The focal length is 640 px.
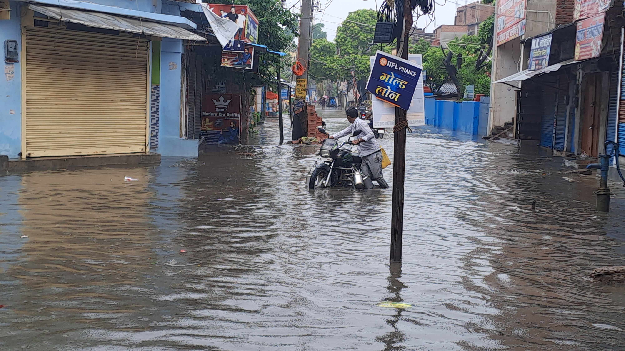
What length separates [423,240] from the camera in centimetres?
838

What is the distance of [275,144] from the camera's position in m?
23.9

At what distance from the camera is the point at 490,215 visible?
10359 millimetres

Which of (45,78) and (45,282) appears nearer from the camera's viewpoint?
(45,282)

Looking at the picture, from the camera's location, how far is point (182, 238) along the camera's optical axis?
25.9ft

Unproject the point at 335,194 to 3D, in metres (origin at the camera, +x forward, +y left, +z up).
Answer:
(12.10, -0.43, -0.36)

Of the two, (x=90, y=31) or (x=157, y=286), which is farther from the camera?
(x=90, y=31)

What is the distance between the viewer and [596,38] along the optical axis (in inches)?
637

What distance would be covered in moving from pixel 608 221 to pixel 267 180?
677cm

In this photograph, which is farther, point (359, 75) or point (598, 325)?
point (359, 75)

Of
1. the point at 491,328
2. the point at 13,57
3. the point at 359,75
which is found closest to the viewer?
the point at 491,328

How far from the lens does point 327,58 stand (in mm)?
79312

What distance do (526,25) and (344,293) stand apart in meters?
23.6

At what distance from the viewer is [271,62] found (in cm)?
2564

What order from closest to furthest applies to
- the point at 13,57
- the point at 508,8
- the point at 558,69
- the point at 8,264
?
the point at 8,264 → the point at 13,57 → the point at 558,69 → the point at 508,8

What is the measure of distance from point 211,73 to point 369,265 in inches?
682

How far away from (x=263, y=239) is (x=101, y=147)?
325 inches

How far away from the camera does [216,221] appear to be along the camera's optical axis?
9094 millimetres

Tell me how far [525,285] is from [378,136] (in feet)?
69.0

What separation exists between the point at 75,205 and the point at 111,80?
6056 millimetres

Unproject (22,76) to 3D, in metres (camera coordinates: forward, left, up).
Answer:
(13.14, 5.91, 2.02)

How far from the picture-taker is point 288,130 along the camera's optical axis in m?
33.2

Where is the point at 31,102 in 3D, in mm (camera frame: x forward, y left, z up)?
(13453, 5882, 1520)
